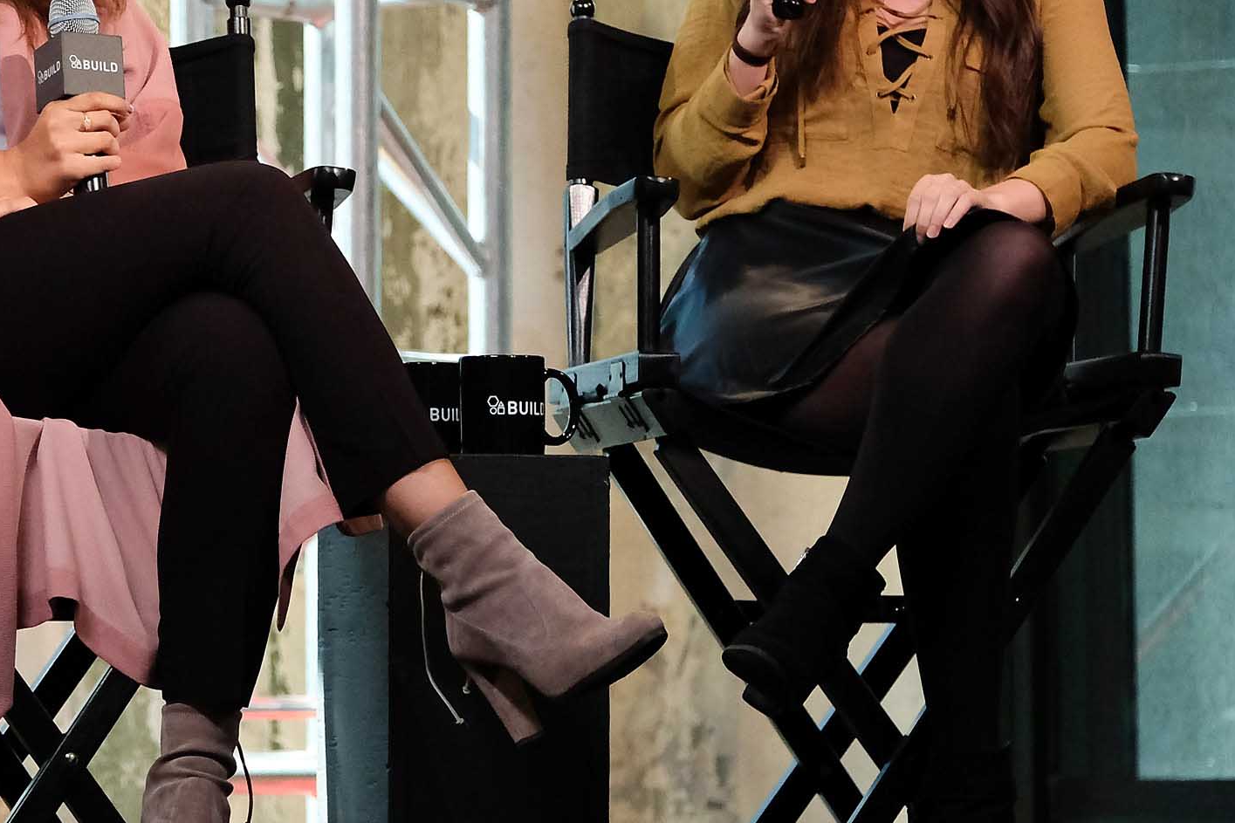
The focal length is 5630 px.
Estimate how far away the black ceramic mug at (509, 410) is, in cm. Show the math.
Opposite edges: (503, 355), (503, 454)
Real size ≈ 9.0 cm
Apparent size = 454 - 355 = 99 px
Depth = focal length · real size / apparent size = 5630 · 9.0 / 99 = 511.8 cm
